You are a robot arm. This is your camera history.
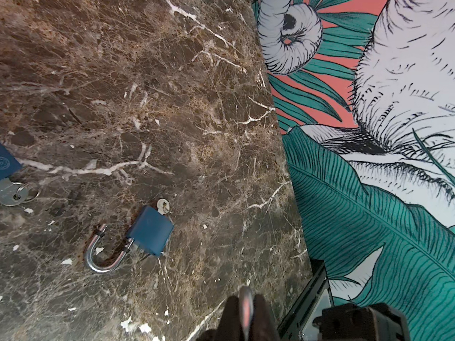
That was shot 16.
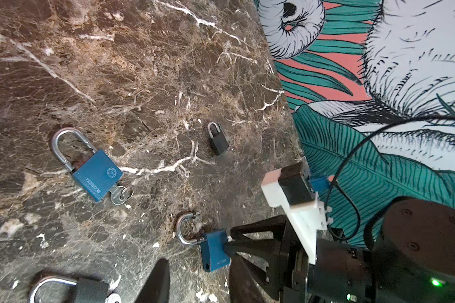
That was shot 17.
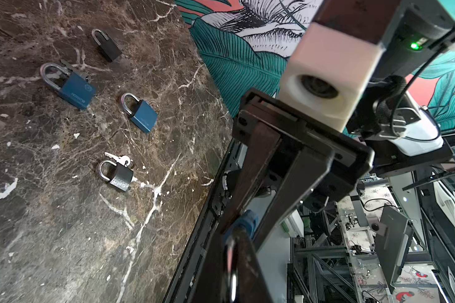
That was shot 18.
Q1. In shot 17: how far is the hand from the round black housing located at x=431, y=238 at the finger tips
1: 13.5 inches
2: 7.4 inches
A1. 2: 7.4 inches

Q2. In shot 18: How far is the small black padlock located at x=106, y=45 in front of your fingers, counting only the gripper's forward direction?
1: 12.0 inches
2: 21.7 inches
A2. 1: 12.0 inches

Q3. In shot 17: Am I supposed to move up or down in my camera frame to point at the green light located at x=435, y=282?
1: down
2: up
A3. 1: down

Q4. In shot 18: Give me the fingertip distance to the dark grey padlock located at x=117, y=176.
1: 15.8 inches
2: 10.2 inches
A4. 2: 10.2 inches

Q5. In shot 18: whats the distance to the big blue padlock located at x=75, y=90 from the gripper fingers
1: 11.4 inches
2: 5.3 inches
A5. 1: 11.4 inches

